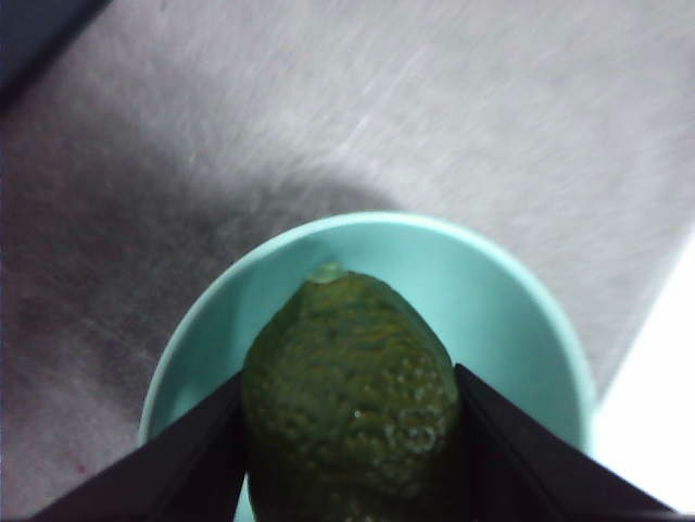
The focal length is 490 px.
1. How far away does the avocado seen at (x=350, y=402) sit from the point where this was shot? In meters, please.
~0.08 m
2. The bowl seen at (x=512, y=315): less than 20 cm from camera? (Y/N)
Y
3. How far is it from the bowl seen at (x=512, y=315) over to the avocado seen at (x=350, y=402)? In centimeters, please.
~9 cm
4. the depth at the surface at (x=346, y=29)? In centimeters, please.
~20 cm
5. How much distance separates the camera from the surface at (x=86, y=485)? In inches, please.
~3 in
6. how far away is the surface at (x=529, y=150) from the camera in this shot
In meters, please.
~0.21 m
